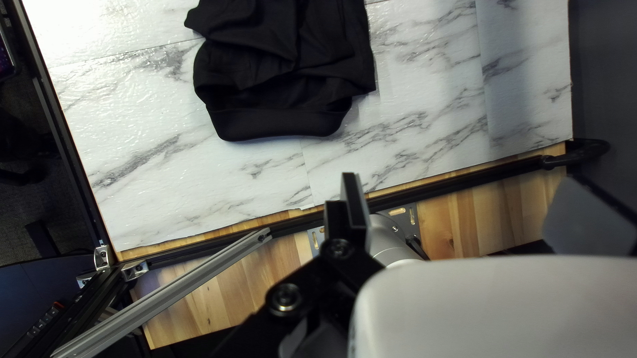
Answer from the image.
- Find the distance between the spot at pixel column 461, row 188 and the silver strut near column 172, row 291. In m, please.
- 0.463 metres
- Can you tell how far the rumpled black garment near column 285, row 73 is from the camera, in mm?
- 480 millimetres
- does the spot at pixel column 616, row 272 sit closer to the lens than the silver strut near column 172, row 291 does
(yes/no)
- Yes
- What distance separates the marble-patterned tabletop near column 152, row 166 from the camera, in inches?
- 19.9 inches
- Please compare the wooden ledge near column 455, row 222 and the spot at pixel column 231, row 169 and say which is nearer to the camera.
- The spot at pixel column 231, row 169
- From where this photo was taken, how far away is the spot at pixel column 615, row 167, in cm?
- 57.6 centimetres
